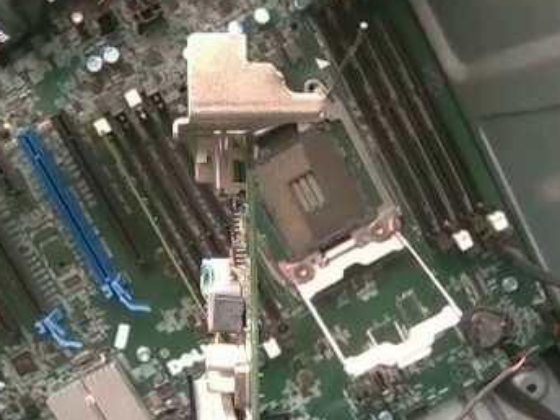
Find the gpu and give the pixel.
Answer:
(230, 339)

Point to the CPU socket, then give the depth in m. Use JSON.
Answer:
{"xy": [318, 201], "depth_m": 0.350}

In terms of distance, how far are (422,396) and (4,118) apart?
27.6cm

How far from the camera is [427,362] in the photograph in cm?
36.9

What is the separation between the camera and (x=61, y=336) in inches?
12.88

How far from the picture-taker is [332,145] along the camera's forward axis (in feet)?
1.146

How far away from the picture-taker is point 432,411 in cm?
37.5

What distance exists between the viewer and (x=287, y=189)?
1.139 feet

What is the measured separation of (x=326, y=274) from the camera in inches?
13.60

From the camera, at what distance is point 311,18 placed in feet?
1.130

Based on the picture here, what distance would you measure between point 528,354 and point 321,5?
220 mm

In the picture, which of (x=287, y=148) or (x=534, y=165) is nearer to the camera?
(x=534, y=165)

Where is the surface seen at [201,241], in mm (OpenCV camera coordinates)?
(-43, 17, 341)

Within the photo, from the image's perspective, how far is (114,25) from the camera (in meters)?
0.327

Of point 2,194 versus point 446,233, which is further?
point 446,233

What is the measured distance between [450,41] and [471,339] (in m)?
0.159

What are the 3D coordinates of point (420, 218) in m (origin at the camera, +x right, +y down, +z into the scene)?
(0.074, 0.005, 0.357)

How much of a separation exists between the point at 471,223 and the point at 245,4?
163mm

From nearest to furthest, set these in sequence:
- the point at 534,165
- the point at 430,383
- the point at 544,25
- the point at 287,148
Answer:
the point at 544,25 < the point at 534,165 < the point at 287,148 < the point at 430,383
